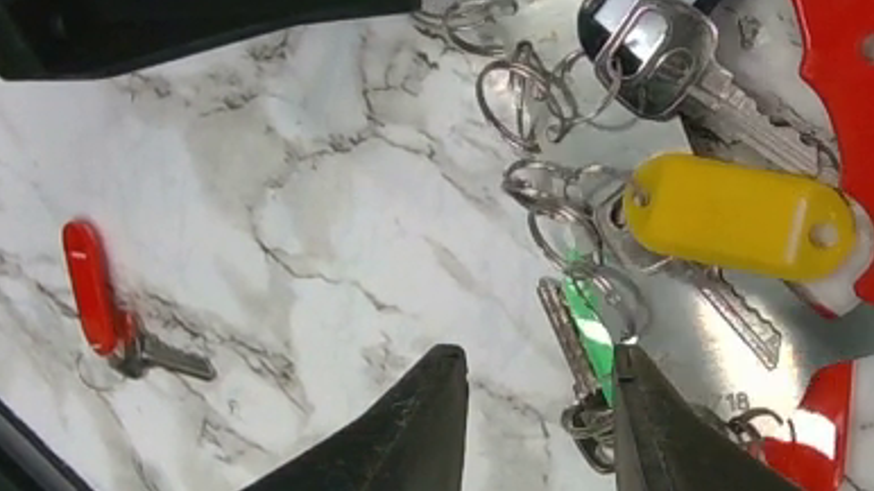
Question: Of the two sideways gaps around the yellow-headed key @ (698, 209), is the gap to the left border the larger one?
Answer: Yes

Question: Taking x to grow rightward, would the offset dx = x_centre - x_object for the yellow-headed key @ (698, 209) be negative or positive?
Answer: Negative

